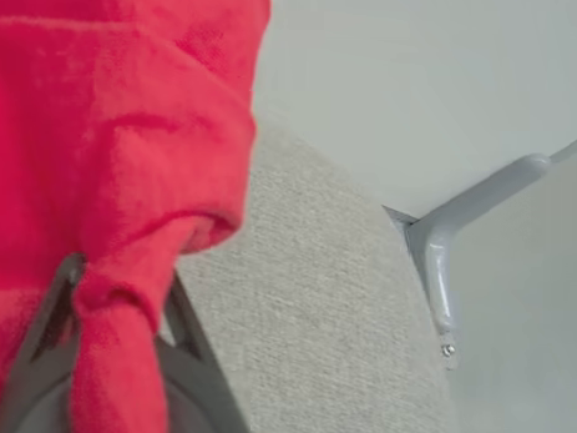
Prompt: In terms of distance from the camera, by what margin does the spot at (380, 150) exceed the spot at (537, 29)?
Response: 10.9cm

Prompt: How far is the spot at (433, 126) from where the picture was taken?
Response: 75.6cm

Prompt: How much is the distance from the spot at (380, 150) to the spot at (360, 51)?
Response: 15.3cm

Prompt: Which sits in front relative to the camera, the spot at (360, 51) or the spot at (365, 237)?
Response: The spot at (365, 237)

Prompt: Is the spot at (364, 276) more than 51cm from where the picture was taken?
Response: No

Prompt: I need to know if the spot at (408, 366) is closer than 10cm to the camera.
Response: No

